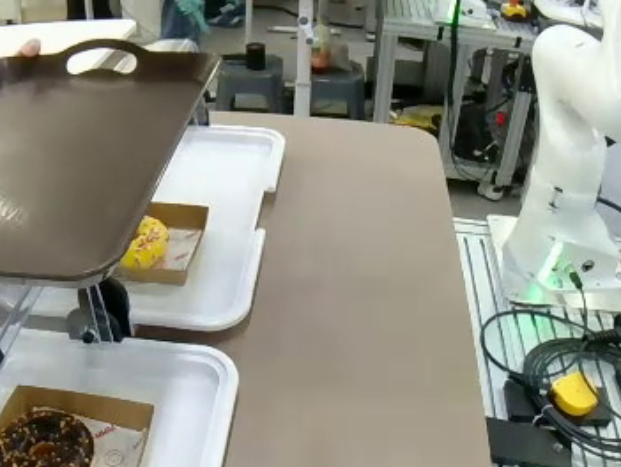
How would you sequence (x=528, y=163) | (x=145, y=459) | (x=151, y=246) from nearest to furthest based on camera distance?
(x=145, y=459) → (x=151, y=246) → (x=528, y=163)

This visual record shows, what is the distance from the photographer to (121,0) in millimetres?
3496

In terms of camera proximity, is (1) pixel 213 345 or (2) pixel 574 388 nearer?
(1) pixel 213 345

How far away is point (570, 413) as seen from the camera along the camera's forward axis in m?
0.78

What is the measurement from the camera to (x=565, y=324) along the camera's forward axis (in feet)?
3.10

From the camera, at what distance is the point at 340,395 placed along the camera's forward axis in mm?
625

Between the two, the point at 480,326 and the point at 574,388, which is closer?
the point at 574,388

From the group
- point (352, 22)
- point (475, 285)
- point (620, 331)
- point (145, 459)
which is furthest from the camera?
point (352, 22)

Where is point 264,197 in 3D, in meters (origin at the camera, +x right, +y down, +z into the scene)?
(-0.064, -0.052, 0.902)

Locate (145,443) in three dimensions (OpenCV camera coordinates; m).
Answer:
(-0.145, 0.184, 0.532)

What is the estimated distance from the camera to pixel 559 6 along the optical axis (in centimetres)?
221.6

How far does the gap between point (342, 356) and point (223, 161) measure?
0.41 metres

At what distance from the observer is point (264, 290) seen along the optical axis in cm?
74.1

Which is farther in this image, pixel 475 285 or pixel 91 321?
pixel 475 285

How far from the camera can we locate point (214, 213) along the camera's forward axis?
0.85 meters

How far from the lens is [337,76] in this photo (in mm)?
2552

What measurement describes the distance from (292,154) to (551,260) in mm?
440

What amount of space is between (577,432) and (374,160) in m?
0.51

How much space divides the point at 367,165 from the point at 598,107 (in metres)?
0.37

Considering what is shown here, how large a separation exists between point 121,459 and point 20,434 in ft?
0.31

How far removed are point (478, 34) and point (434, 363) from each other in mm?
1780

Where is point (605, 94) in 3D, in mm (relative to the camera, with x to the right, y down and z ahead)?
(385, -189, 770)

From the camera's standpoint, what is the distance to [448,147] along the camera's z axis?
248.2 centimetres
